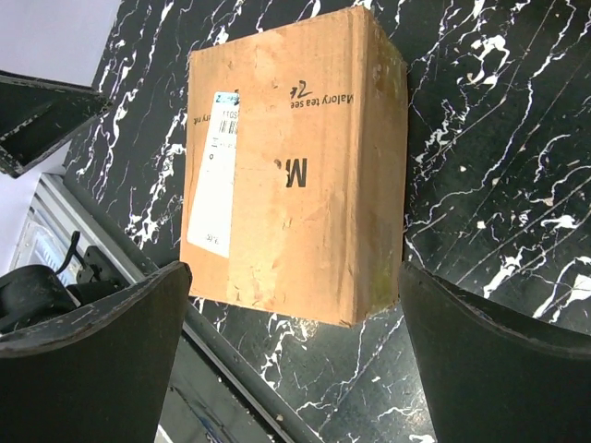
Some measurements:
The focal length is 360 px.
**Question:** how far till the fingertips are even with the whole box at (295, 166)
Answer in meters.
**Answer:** 0.12 meters

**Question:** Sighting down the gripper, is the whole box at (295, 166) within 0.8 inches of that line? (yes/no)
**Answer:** no

